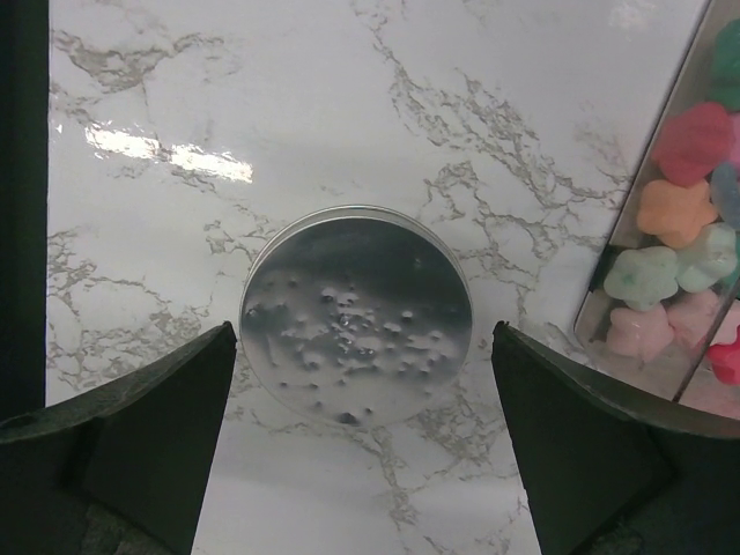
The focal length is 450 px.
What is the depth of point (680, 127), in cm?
13.9
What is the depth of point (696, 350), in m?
0.164
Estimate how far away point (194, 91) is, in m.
0.146
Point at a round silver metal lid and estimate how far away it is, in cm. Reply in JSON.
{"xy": [355, 326], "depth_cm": 14.0}
